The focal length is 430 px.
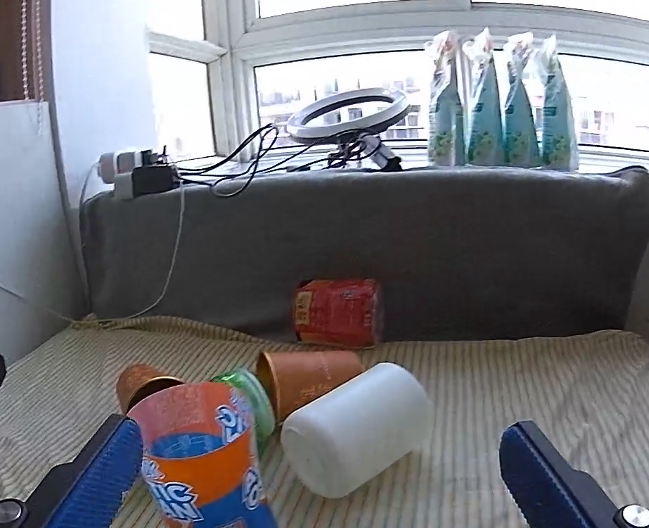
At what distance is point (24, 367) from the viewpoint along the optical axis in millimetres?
499

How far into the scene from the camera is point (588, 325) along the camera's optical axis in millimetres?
496

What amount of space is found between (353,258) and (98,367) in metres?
0.362

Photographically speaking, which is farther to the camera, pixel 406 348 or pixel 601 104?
pixel 601 104

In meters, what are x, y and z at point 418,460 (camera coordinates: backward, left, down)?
(-0.314, -0.075, 0.154)

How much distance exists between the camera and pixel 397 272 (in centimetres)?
53.6

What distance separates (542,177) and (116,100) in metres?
0.782

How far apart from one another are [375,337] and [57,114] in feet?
2.116

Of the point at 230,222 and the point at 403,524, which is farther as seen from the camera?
the point at 230,222

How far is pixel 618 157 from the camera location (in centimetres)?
106.2

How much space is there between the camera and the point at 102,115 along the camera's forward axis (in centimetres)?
73.6

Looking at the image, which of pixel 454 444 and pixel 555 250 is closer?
pixel 454 444

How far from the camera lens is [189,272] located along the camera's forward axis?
1.972 feet

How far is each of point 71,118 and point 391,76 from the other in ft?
3.054

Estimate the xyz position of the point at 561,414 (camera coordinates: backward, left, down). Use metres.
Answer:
(-0.335, -0.217, 0.132)

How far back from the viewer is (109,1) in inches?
27.79

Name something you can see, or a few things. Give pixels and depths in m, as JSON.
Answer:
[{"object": "white cup", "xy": [358, 427], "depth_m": 0.275}, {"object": "blue-and-orange cup", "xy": [214, 508], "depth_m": 0.174}]

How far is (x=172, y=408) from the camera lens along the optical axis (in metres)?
0.209
